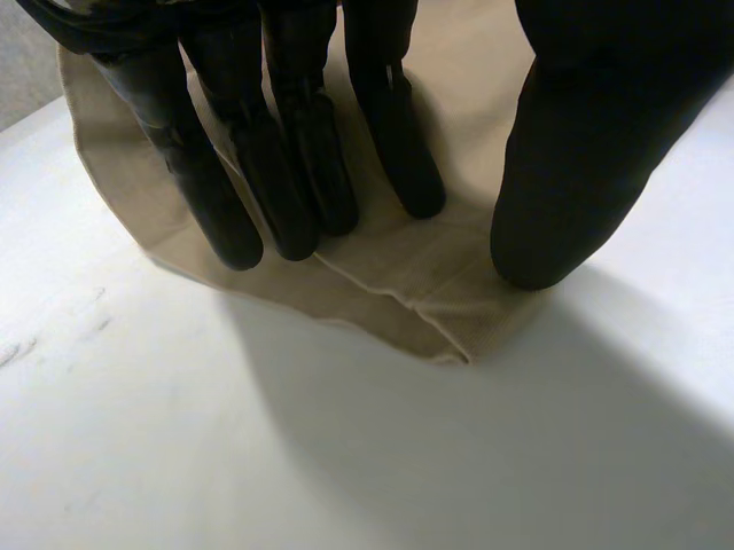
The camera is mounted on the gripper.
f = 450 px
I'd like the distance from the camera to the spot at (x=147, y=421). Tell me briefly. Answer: The camera is separated from the spot at (x=147, y=421) by 13.2 cm.
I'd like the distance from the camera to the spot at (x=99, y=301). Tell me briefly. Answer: The camera is separated from the spot at (x=99, y=301) by 18.4 cm.
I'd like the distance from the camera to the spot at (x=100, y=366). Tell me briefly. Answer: The camera is separated from the spot at (x=100, y=366) by 15.7 cm.
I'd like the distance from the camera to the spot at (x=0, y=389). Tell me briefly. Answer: The camera is separated from the spot at (x=0, y=389) by 16.9 cm.
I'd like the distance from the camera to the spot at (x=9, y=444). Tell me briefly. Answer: The camera is separated from the spot at (x=9, y=444) by 14.6 cm.
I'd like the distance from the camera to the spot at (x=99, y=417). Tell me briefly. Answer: The camera is separated from the spot at (x=99, y=417) by 14.0 cm.
